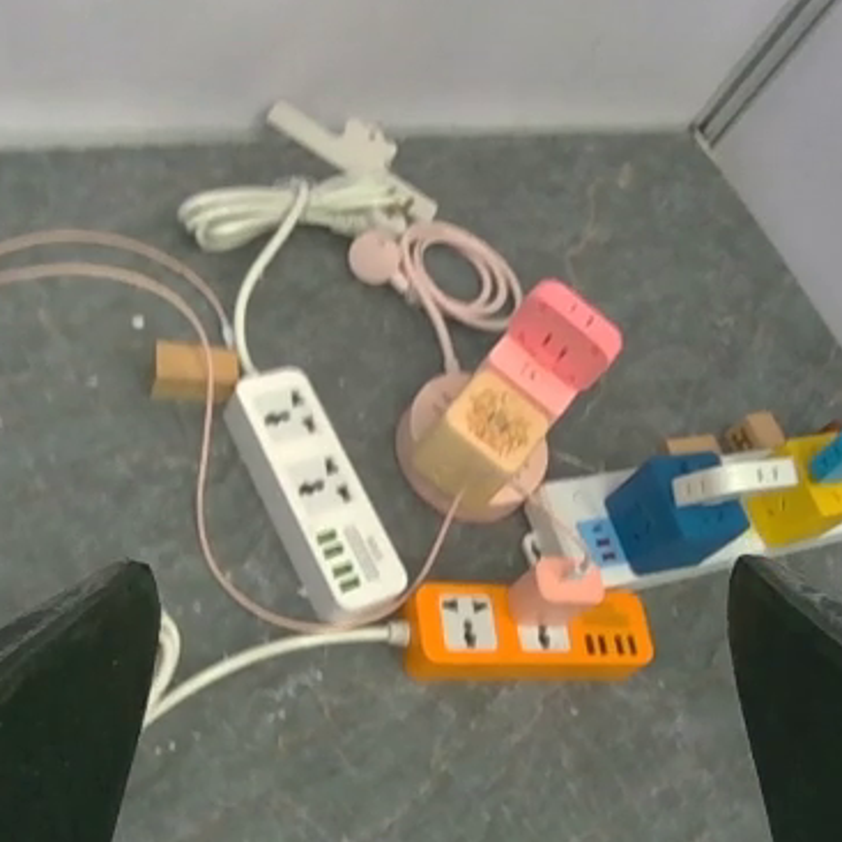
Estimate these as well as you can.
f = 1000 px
[request] If a text caption were centered exactly between the pink plug at (560, 590) and the white socket strip at (309, 486), on which side of the caption would the pink plug at (560, 590) be: left or right?
(A) right (B) left
[reply] (A) right
[request] Which way, right or left, should the view swing so the shot moves off the orange socket strip at (472, 643) and onto the white socket strip at (309, 486)?
(A) right (B) left
[reply] (B) left
